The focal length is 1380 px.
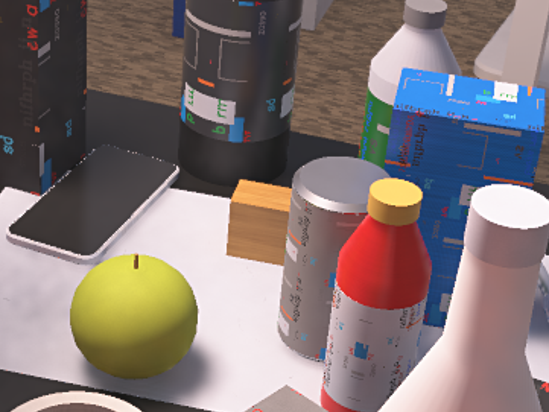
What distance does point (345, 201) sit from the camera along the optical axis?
0.84 m

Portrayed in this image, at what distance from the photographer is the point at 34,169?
3.382 feet

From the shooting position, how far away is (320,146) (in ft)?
3.76

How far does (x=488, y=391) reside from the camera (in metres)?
0.52

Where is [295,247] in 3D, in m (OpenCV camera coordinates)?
(0.013, 0.026, 0.864)

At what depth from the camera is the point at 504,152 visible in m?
0.86

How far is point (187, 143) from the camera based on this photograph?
1.08m

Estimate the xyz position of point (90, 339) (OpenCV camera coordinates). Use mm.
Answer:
(-111, 81, 832)

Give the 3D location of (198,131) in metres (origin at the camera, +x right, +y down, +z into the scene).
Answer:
(-0.058, -0.057, 1.064)

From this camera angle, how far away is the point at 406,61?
988 mm

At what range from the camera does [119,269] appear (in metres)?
0.84

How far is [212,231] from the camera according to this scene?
102.0 centimetres
